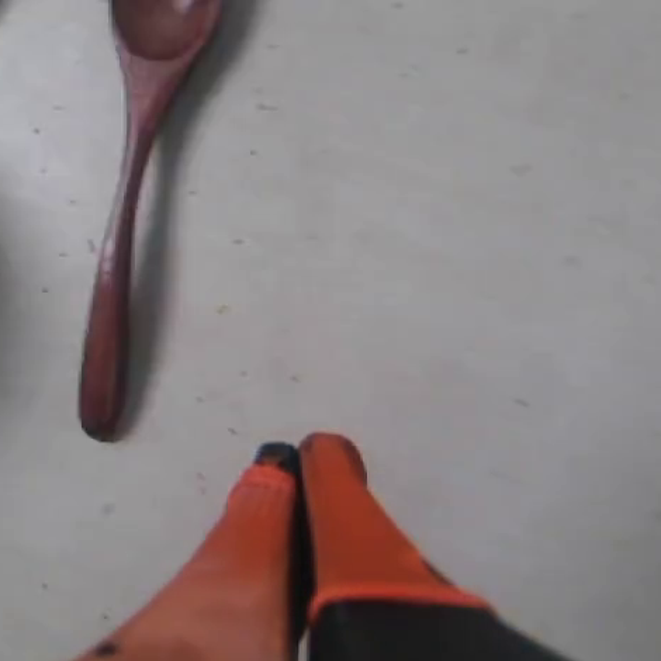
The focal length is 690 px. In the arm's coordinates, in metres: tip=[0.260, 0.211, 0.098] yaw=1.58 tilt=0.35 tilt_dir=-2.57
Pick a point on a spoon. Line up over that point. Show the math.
Spoon: pixel (162, 34)
Where the gripper would land: (356, 392)
Error right in the image ≈ -0.069 m
Error up in the image ≈ 0.118 m
Image right, in the arm's axes = (cos(yaw), sin(yaw)) = (cos(1.58), sin(1.58)) = (-0.009, 1.000)
Image up, in the arm's axes = (-sin(yaw), cos(yaw)) = (-1.000, -0.009)
Move = error right × image right + error up × image up = -0.069 × (-0.009, 1.000) + 0.118 × (-1.000, -0.009) = (-0.117, -0.070) m
Goal = tip + move = (0.260, 0.211) + (-0.117, -0.070) = (0.143, 0.141) m
Length of the move = √((-0.117)² + (-0.070)²) = 0.136 m
Lined up before moving (within 0.02 m)? 0.136 ≥ 0.02, so no
